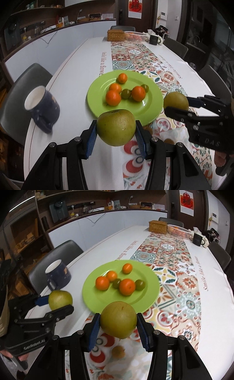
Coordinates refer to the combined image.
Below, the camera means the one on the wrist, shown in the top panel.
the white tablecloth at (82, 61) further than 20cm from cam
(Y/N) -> Y
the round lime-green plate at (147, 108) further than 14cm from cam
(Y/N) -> Y
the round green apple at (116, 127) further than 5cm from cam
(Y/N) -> Y
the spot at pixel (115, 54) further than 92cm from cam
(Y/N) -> N
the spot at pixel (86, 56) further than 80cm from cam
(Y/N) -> N
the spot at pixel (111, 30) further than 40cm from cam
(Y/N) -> Y
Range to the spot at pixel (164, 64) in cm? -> 42.6cm
